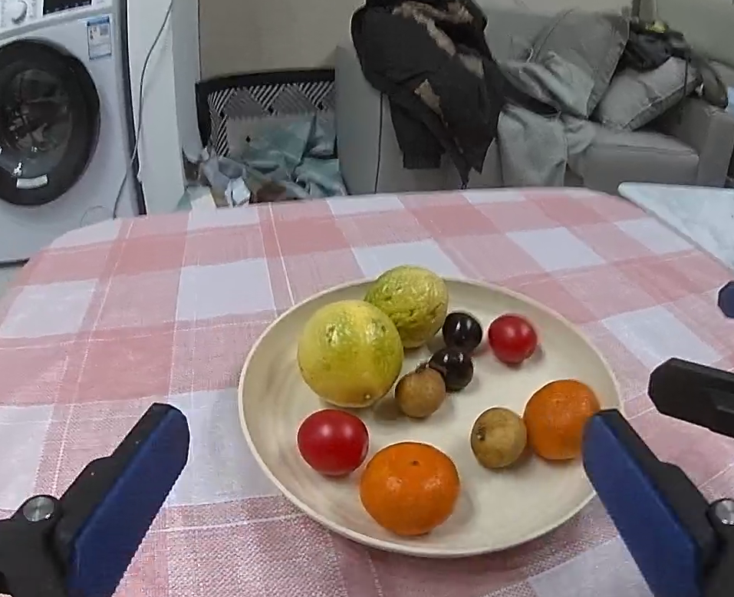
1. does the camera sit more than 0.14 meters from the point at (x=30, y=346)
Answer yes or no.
Yes
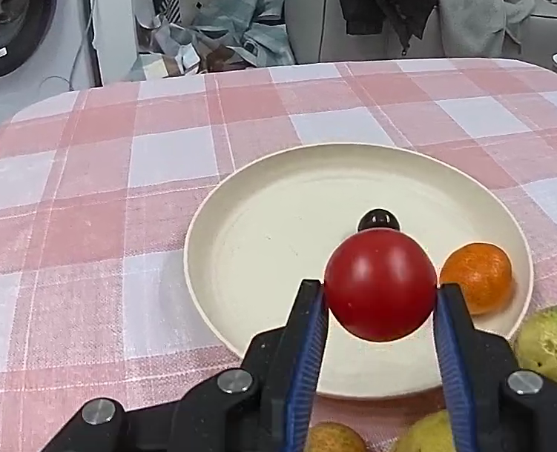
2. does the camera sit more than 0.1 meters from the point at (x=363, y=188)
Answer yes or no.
Yes
